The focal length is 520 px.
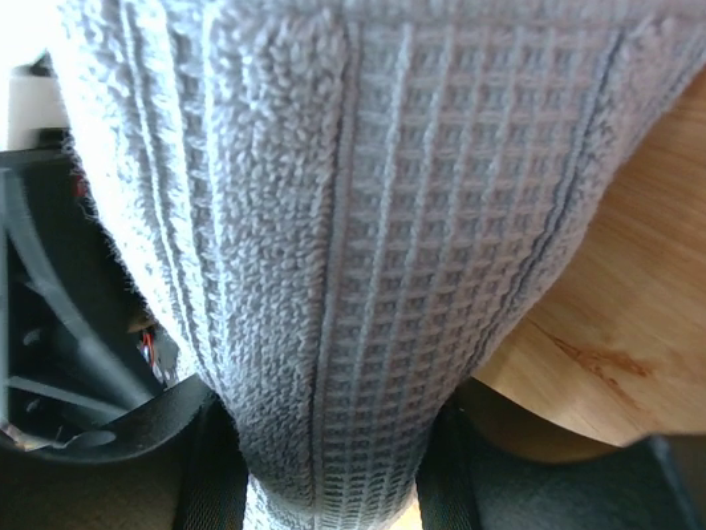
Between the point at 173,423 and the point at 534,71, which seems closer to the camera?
the point at 534,71

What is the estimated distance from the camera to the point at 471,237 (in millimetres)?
71

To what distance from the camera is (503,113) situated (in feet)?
0.20

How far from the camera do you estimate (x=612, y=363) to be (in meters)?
0.12

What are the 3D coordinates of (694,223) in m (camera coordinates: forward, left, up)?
(0.096, -0.063, 0.008)

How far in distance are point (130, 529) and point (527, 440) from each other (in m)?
0.06

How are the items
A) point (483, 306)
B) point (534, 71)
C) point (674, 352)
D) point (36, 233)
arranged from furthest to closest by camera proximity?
point (36, 233), point (674, 352), point (483, 306), point (534, 71)

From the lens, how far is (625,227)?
0.350ft

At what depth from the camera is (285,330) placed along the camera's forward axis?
0.08 metres

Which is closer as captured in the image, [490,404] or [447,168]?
[447,168]

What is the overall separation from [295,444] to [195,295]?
37 millimetres

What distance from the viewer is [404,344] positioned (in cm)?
8.2

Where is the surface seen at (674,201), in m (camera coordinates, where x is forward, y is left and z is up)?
(0.098, -0.061, 0.012)

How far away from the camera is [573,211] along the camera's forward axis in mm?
73

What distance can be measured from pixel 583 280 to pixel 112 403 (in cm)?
15.1

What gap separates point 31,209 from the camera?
0.14m

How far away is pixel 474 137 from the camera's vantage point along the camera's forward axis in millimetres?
62

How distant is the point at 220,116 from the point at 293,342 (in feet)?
0.12

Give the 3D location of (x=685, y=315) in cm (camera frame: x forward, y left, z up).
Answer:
(10.1, -6.5, -1.0)

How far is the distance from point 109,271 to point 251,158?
12.9cm

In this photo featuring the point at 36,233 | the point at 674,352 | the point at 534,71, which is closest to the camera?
the point at 534,71

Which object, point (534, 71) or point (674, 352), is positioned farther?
point (674, 352)

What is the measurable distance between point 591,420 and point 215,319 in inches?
3.73
